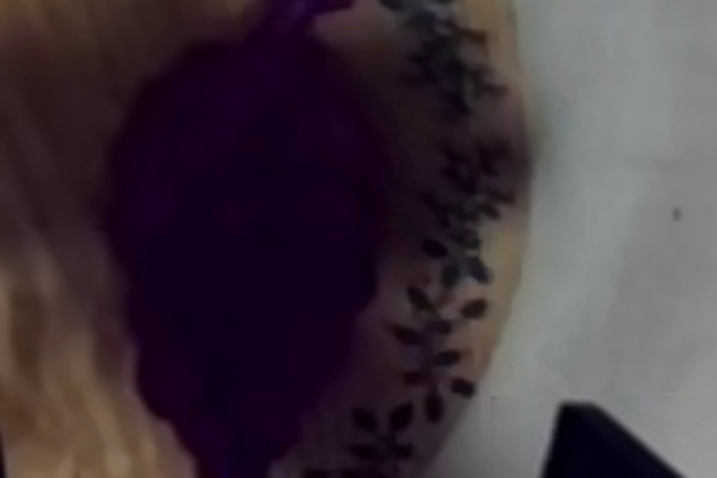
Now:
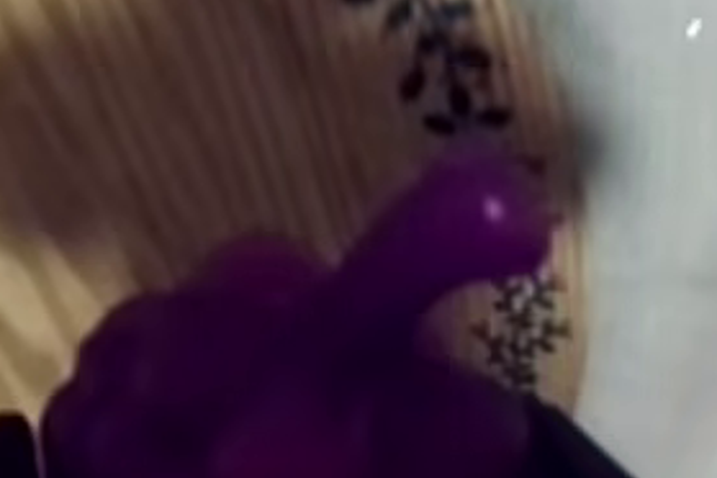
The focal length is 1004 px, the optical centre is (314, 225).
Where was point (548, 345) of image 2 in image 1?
[493, 212]
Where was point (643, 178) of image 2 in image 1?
[580, 63]
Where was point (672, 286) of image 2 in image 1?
[608, 167]
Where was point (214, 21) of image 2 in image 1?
out of view
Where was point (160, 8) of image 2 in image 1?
out of view
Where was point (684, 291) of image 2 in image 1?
[620, 173]
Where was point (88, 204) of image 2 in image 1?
[66, 78]
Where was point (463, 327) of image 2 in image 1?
[414, 194]
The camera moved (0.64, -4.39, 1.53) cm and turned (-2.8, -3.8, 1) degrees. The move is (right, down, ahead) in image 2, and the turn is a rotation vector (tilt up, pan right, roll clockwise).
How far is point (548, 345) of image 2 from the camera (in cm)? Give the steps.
Same point in image 1: (493, 212)
Lens distortion: small
Corrected for the turn = (493, 212) rotated by (2.8, 3.8, -1) degrees = (562, 159)
Parallax in y = 159 - 345 = -186 px
Pixels from centre = 159 - 225 = -66 px
Depth = (focal length * move down - pixels from centre * move ahead) / parallax = (1004 * (-4.39) - (-66) * 1.53) / (-186) = (-4407.56 - (-100.98)) / (-186) = -4306.58 / (-186) = 23.2 cm
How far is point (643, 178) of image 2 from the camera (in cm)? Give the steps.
Same point in image 1: (580, 63)
Lens distortion: too large to triangulate
Estimated depth: about 22.4 cm
